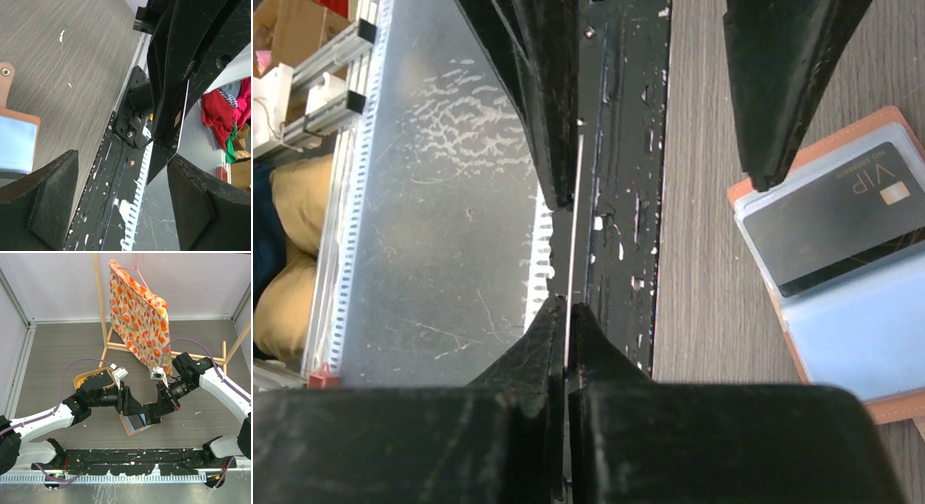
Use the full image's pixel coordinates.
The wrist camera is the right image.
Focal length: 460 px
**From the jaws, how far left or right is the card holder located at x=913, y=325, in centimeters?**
17.2 centimeters right.

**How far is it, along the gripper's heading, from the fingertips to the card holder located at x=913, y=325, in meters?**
About 0.037 meters, forward only.

